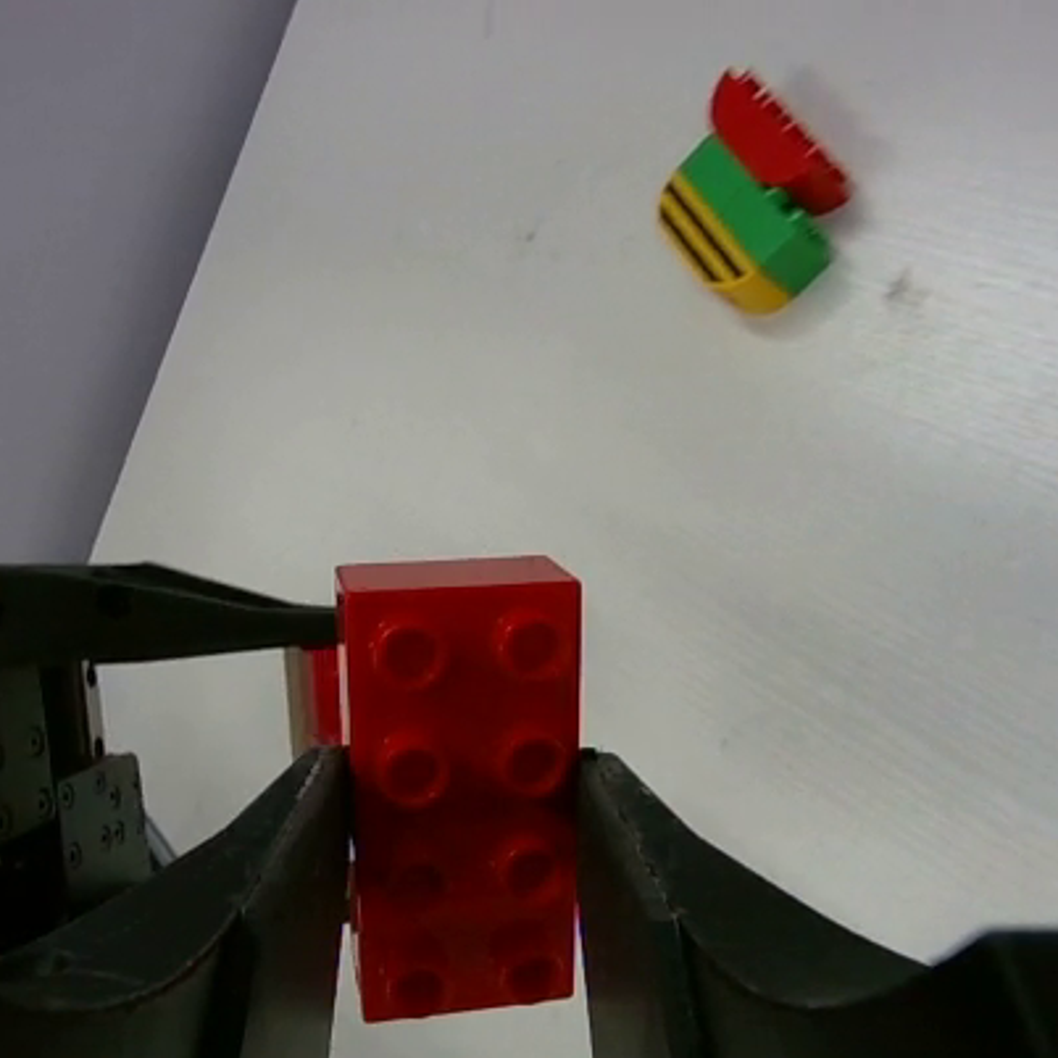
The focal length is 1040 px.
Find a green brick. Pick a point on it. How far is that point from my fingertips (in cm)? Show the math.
Where the fingertips would meet: pixel (462, 770), depth: about 14.9 cm
Green brick: pixel (767, 222), depth: about 38.2 cm
Forward = object depth - fingertip depth = 38.2 - 14.9 = 23.3 cm
Right of the fingertips: about 11.3 cm
Down from the fingertips: about -17.0 cm
Distance = sqrt(forward^2 + right^2 + down^2) = sqrt(23.3^2 + 11.3^2 + (-17.0)^2) = 31.0 cm
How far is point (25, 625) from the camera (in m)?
0.215
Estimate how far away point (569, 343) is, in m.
0.478
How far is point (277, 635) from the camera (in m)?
0.258
